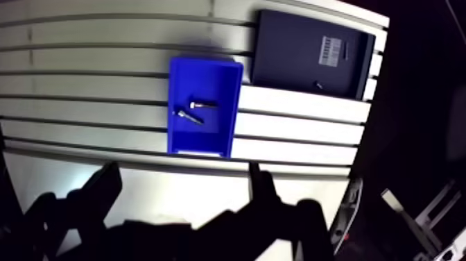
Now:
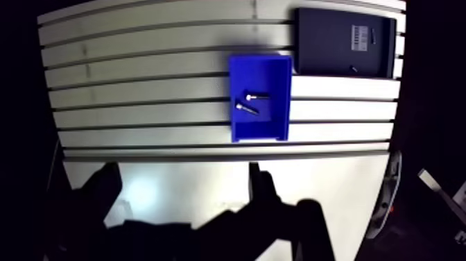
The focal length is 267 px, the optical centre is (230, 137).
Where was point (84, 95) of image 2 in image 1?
[26, 84]
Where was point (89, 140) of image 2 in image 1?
[29, 132]
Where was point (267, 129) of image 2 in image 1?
[209, 142]
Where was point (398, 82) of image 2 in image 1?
[368, 105]
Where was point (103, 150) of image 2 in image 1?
[42, 145]
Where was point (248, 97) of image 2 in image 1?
[192, 104]
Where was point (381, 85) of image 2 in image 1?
[348, 106]
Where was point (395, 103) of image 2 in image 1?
[362, 127]
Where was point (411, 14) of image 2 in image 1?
[393, 33]
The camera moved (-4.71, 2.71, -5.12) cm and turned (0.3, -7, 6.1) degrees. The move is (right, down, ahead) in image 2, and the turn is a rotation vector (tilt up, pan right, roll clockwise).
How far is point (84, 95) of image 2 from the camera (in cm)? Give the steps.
In image 1: (26, 84)
Lens distortion: too large to triangulate
Estimated depth ≈ 50.8 cm
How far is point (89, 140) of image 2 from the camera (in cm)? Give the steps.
In image 1: (29, 132)
Lens distortion: too large to triangulate
Estimated depth ≈ 55.1 cm
